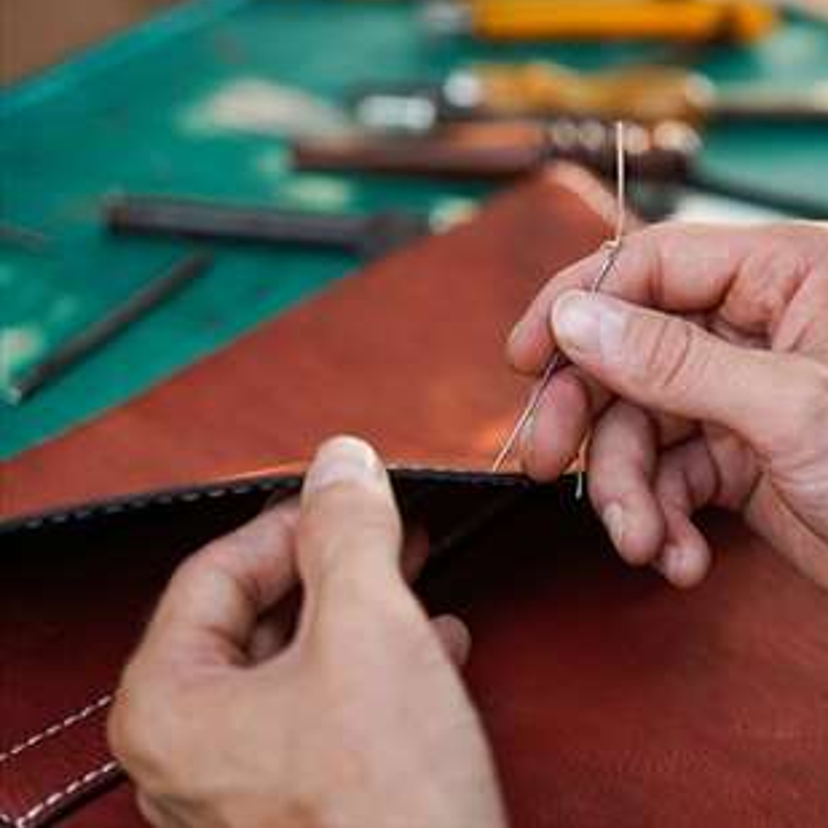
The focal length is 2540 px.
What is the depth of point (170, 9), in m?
0.836
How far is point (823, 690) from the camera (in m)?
0.576
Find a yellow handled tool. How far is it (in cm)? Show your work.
Position in the image: (601, 12)
Opposite edges: (427, 12), (775, 17)
Span in pixels = sqrt((775 - 427)^2 + (17 - 12)^2) = 348 px
Physical span ≈ 11.3 cm
Depth = focal length * physical span / span in pixels = 2540 * 11.3 / 348 = 82.5 cm
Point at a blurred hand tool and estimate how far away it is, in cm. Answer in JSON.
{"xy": [625, 100], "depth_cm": 76.8}
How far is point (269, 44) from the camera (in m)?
0.821
